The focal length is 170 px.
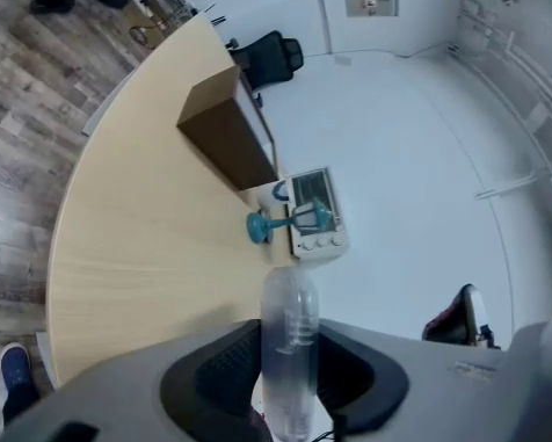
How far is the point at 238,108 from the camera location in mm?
219

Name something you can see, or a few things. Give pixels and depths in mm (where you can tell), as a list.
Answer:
- brown box [230, 129]: 249 mm
- black chair [276, 55]
- light wooden desk [130, 256]: 130 mm
- white toaster oven [320, 236]: 757 mm

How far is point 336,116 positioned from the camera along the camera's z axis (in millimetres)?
1299

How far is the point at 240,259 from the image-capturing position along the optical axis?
1.119 feet

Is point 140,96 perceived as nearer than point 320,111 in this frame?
Yes

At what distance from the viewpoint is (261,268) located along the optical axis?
0.44 metres

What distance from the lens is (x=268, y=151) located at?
38.3 cm

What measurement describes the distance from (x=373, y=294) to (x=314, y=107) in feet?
4.98

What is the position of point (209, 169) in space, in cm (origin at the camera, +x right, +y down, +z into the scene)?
(-11.8, -9.2, 29.8)

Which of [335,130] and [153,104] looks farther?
[335,130]

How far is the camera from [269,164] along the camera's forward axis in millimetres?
331

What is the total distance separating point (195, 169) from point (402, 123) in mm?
1554

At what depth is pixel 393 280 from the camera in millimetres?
844

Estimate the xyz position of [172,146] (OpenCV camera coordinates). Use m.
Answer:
(-0.140, -0.104, 0.213)

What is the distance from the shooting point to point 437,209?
2.851 ft

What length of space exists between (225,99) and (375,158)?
1.19 meters

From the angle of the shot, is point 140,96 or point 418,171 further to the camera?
point 418,171

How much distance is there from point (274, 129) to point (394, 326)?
66.10 inches
